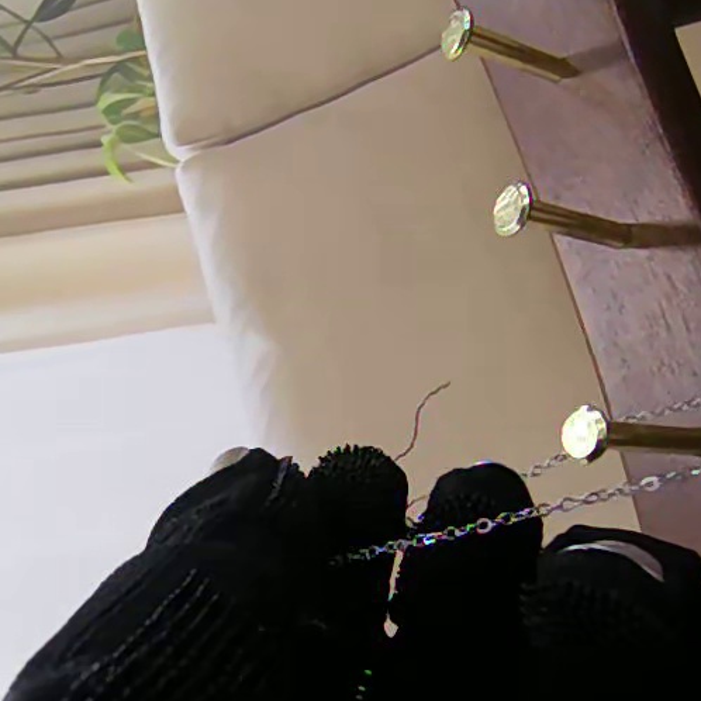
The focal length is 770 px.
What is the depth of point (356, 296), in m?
0.38
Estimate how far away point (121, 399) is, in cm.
35.9
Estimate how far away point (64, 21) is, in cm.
48.4
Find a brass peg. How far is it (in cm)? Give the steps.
Pixel: (560, 69)
Edges: (445, 28), (548, 79)
Span in the image = √((548 − 445)² + (79 − 28)²) = 115 px
Physical span ≈ 2.6 cm
Depth = focal length × physical span / span in the image = 770 × 2.6 / 115 = 17.4 cm
